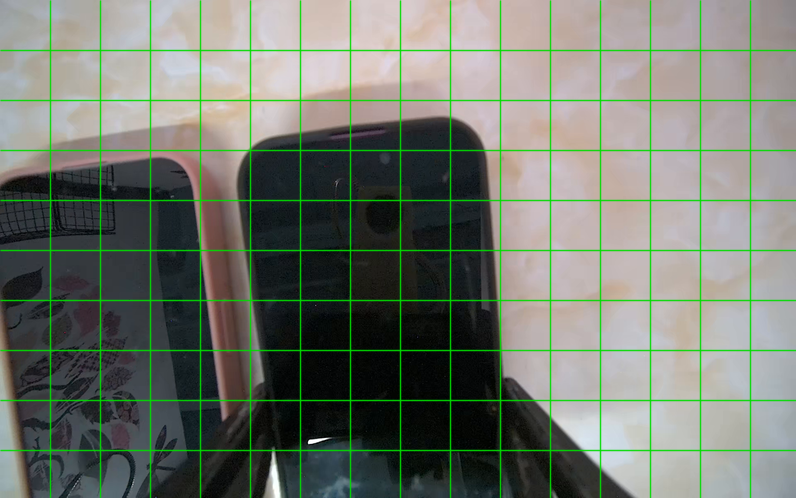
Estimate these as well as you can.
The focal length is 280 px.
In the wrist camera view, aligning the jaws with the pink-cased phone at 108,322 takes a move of 90 mm left and 22 mm up.
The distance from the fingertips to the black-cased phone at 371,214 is 57 mm.
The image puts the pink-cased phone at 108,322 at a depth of 92 mm.
